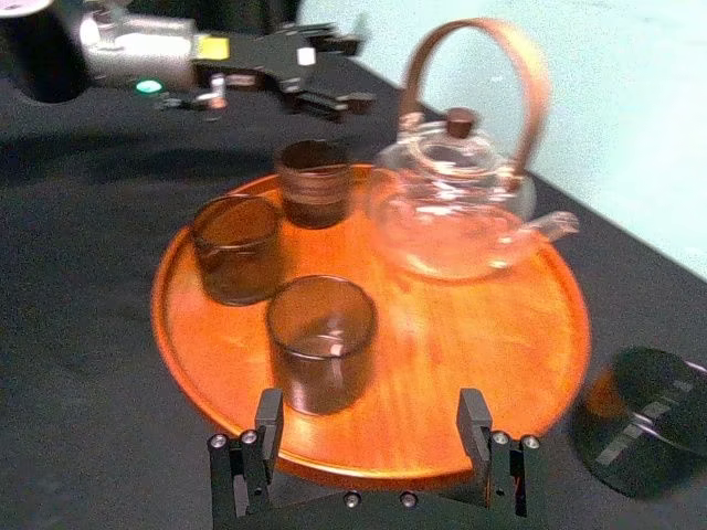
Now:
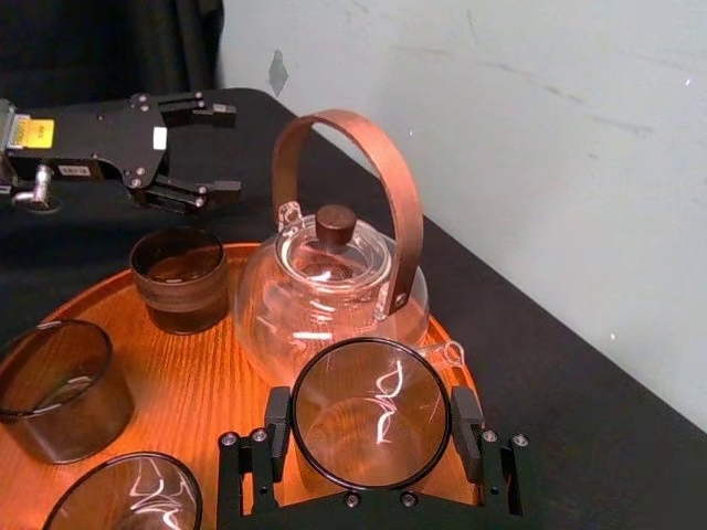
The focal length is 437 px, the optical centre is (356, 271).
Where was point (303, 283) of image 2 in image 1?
[431, 168]
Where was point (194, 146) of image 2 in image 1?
hidden
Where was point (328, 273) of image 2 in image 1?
[452, 162]
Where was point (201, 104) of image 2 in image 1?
[331, 33]
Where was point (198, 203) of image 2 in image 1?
[338, 108]
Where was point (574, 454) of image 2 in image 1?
[657, 333]
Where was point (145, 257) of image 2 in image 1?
[284, 161]
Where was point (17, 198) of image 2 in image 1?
[197, 99]
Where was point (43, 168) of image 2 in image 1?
[220, 75]
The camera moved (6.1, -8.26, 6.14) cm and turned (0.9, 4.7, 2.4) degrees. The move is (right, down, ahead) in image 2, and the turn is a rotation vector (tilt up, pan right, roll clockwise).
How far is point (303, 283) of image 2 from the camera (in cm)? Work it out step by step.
Match in image 1: (431, 168)
Lens distortion: small
Without the rotation = (431, 168) rotated by (-0.9, -4.7, -2.4) degrees = (390, 174)
Parallax in y = 174 - 283 = -109 px
Pixels from centre = 174 - 271 = -97 px
Depth = (focal length × move down - pixels from centre × move ahead) / parallax = (437 × (-8.26) - (-97) × 6.14) / (-109) = (-3609.62 - (-595.58)) / (-109) = -3014.04 / (-109) = 27.7 cm
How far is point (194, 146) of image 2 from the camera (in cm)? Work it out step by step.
Match in image 1: hidden, so can't triangulate
Depth ≈ 60.8 cm
